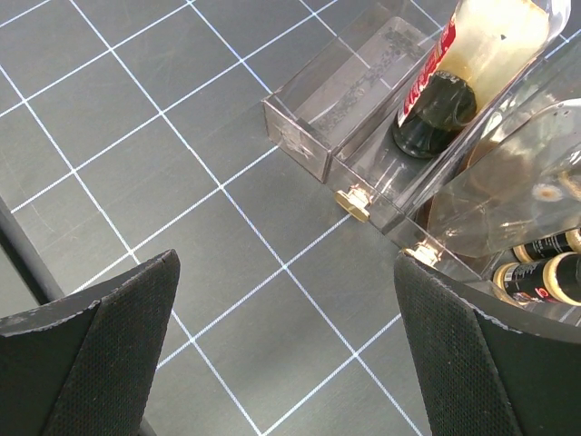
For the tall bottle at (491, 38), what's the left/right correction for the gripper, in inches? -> right: 5.2
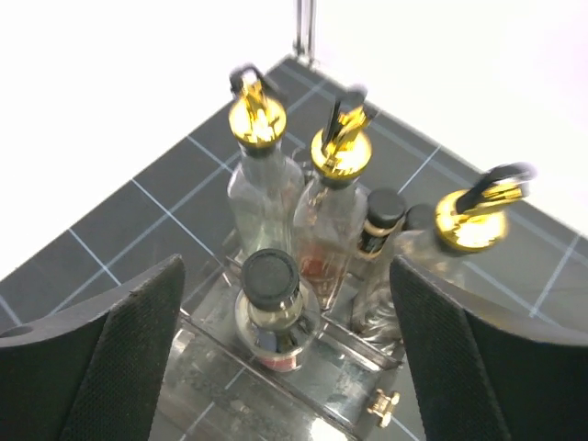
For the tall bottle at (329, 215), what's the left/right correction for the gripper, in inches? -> right: 1.1
